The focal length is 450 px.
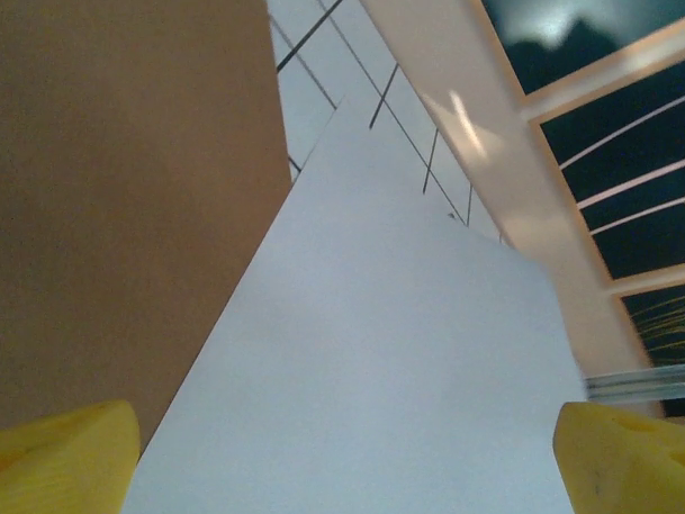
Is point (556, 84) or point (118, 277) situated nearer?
point (118, 277)

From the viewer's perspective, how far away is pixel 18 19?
191 millimetres

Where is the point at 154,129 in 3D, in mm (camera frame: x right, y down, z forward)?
(-98, -66, 231)

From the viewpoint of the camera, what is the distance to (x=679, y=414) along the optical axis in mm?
779

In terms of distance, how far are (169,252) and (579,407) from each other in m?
0.186

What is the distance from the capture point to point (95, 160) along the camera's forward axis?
20.0cm

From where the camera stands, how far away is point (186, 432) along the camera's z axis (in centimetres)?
19.6

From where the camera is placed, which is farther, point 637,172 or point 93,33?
point 637,172

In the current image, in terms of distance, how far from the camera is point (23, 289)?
16.2cm

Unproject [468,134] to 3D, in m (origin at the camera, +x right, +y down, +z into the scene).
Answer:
(0.167, -0.162, 0.591)

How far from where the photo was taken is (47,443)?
2.77 inches

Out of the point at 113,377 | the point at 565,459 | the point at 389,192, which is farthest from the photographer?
the point at 389,192

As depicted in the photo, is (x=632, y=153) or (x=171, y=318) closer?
(x=171, y=318)

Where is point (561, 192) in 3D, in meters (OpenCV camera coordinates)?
(0.305, -0.089, 0.618)

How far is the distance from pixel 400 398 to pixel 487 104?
39.7cm

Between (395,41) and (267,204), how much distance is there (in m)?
0.354

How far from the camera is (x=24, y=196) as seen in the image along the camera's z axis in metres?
0.172

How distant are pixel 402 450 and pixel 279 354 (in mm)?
130

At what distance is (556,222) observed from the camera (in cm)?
65.1

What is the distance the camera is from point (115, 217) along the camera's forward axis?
19.9cm

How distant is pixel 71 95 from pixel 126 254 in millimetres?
77

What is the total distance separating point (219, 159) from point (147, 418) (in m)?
0.147

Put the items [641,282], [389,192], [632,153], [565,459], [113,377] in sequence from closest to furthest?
1. [565,459]
2. [113,377]
3. [389,192]
4. [632,153]
5. [641,282]
